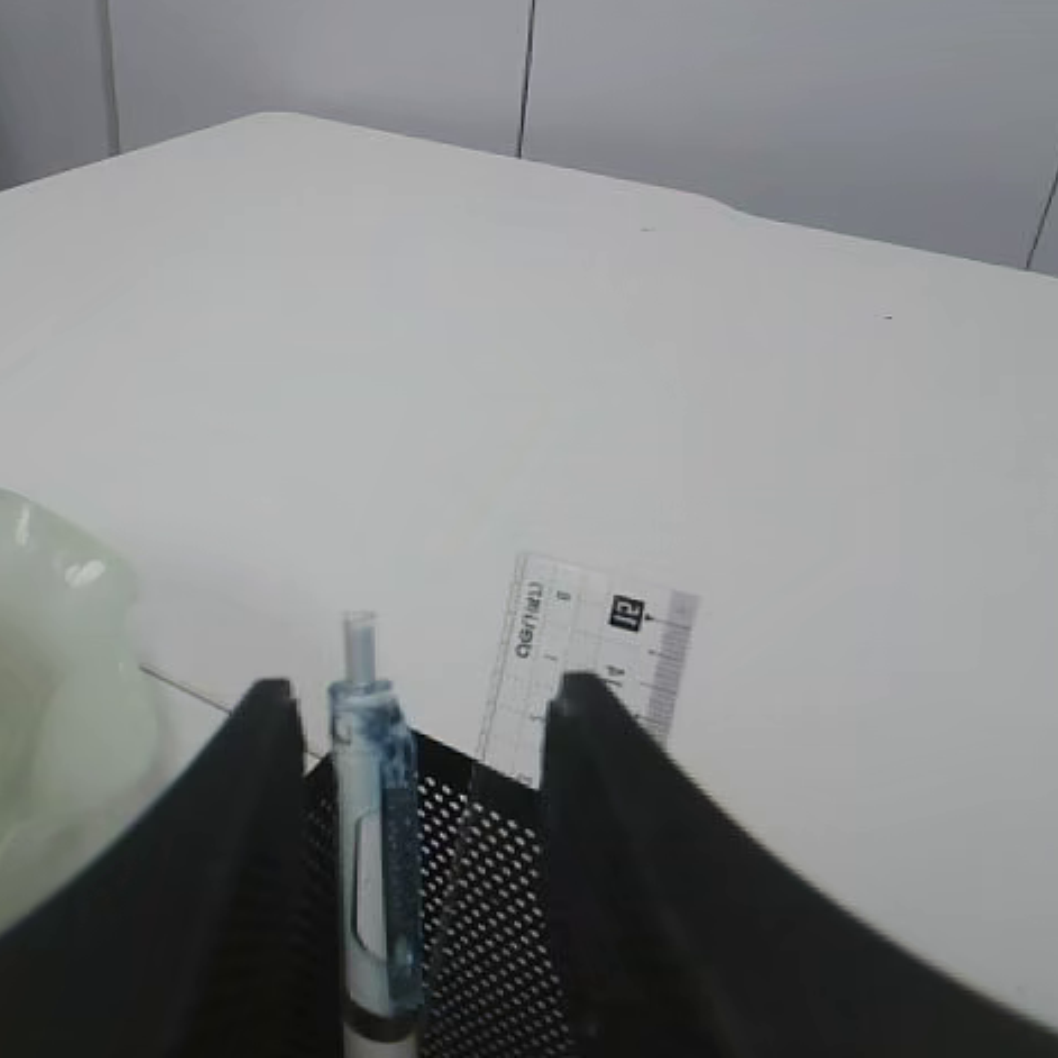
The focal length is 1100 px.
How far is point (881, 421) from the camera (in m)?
0.540
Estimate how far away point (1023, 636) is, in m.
0.400
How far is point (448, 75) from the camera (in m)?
0.964
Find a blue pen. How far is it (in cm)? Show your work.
Pixel: (371, 744)
Edge pixels: (340, 837), (418, 834)
Apparent size = sqrt((418 - 340)^2 + (837 - 834)^2) = 78 px
Actual size ≈ 1.2 cm
Depth = focal length * actual size / apparent size = 1100 * 1.2 / 78 = 16.9 cm
